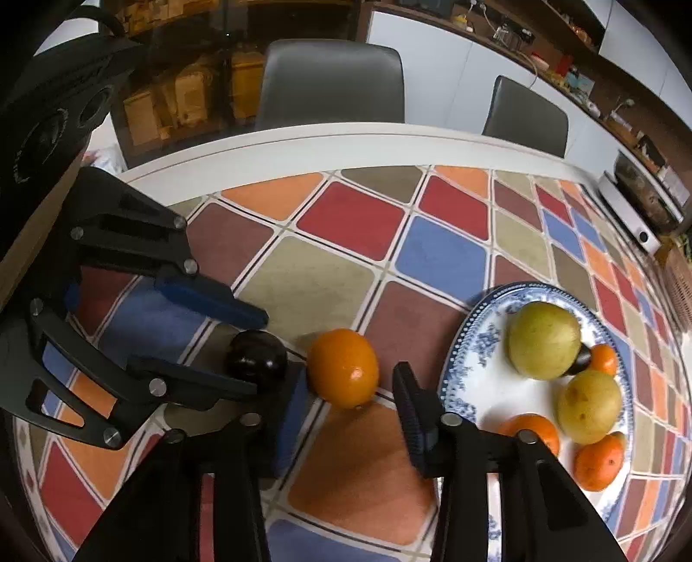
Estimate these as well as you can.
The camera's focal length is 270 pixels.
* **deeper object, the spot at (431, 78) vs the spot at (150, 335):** spot at (431, 78)
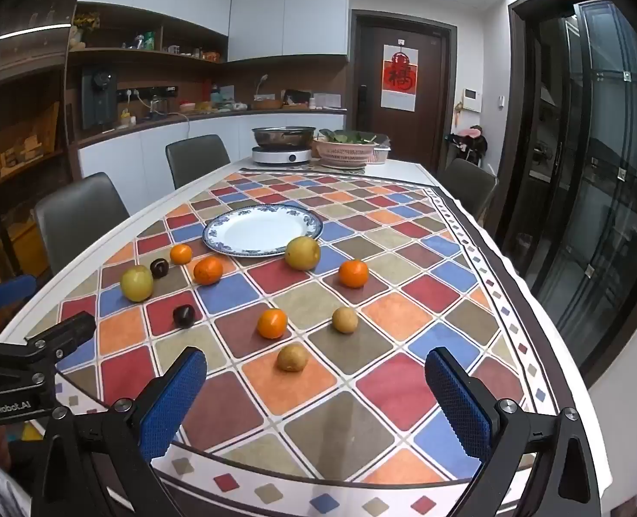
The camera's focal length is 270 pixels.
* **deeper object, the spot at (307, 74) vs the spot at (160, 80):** spot at (307, 74)
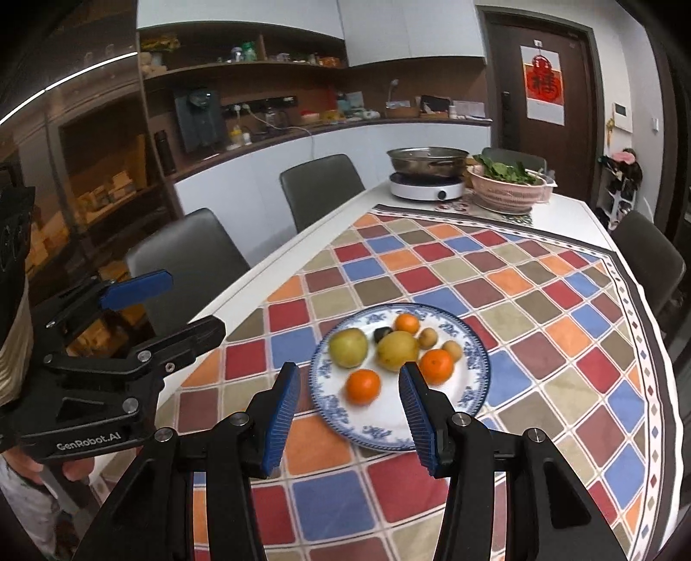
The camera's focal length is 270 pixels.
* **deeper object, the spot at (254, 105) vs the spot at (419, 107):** spot at (419, 107)
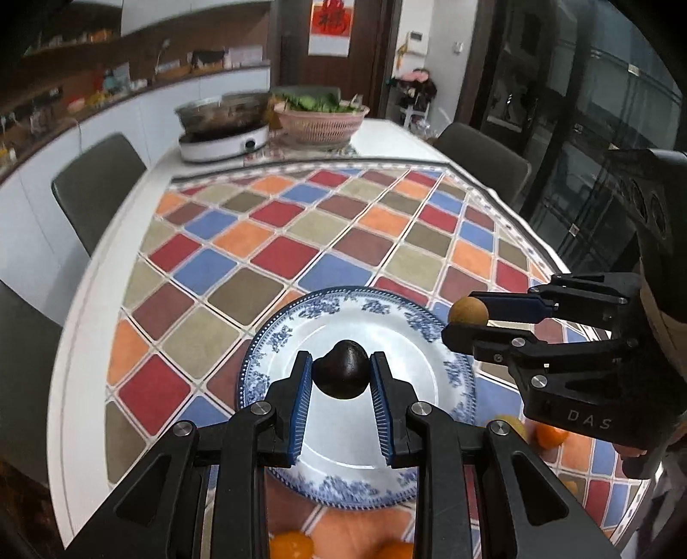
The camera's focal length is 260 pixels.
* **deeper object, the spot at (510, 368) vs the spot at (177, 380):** spot at (177, 380)
